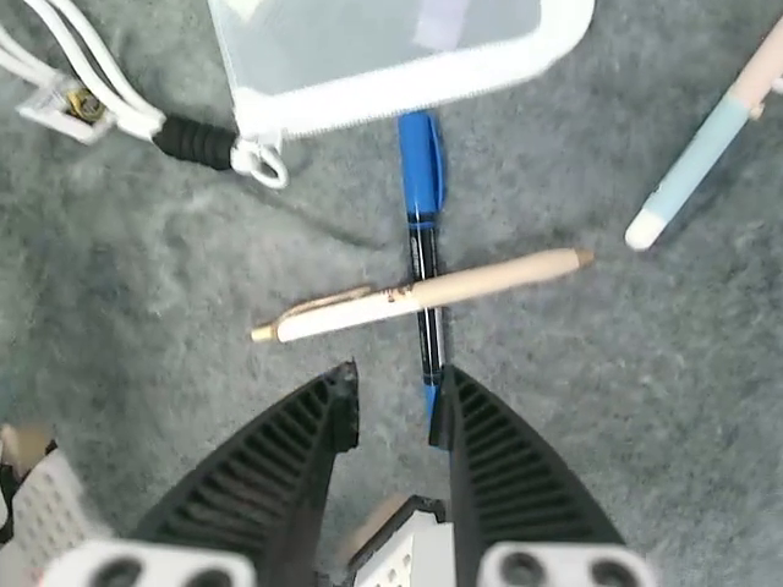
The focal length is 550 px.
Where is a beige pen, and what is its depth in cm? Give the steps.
Location: (422, 294)
Edge pixels: (250, 331), (591, 253)
Span in the image = sqrt((591 - 250)**2 + (331 - 253)**2) = 350 px
Physical span ~ 14.8 cm
Depth = focal length * physical span / span in the image = 550 * 14.8 / 350 = 23.3 cm
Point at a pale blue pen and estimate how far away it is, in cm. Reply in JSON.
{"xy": [704, 153], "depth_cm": 20.8}
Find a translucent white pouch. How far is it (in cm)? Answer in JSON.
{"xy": [379, 49], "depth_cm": 21.5}
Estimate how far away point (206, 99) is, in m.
0.224
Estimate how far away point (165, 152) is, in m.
0.224
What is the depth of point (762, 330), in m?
0.230
